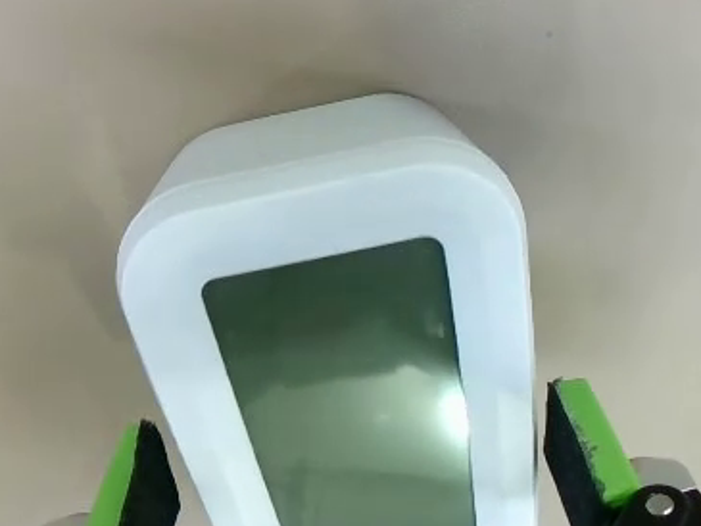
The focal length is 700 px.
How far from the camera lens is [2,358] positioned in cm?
16.9

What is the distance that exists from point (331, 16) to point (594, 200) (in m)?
0.08

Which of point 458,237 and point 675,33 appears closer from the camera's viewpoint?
point 458,237

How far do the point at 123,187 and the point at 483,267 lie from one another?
3.29 inches

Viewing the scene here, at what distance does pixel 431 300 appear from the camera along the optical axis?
0.385 ft

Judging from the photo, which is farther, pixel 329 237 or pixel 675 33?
pixel 675 33

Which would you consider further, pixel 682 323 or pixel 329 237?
pixel 682 323

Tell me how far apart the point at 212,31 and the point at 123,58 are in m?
0.02

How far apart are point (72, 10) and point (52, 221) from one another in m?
0.05

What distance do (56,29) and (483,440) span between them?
0.12 metres

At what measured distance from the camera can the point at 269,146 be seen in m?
0.12

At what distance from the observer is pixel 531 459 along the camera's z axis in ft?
0.45

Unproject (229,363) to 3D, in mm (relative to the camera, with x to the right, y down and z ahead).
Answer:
(-21, 18, 120)

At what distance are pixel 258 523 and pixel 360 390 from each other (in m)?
0.04

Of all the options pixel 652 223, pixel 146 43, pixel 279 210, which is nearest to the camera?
pixel 279 210

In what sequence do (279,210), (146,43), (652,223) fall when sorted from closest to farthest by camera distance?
(279,210)
(146,43)
(652,223)

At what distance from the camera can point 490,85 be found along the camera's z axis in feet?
0.49

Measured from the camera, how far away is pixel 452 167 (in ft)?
0.35

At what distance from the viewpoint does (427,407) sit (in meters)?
0.13

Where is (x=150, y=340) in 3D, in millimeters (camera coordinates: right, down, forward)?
(-34, 14, 117)

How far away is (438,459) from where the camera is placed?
13.5 centimetres

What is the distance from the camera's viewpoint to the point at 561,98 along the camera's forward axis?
5.95 inches

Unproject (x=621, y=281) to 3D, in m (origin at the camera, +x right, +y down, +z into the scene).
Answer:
(0.072, 0.006, 0.175)
